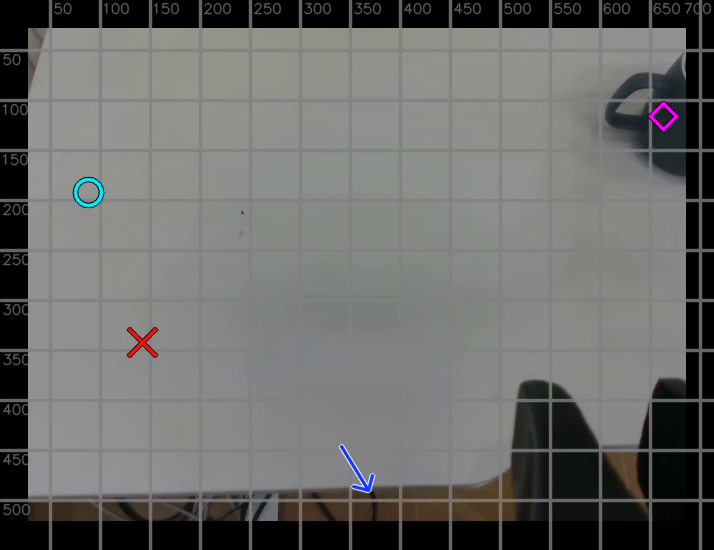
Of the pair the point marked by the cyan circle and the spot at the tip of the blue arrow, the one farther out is the point marked by the cyan circle.
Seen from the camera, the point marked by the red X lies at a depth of 50.9cm.
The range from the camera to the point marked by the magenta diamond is 52.6cm.
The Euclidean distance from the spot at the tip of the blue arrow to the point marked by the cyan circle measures 36.1cm.
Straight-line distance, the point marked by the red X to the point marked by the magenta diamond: 46.5cm.
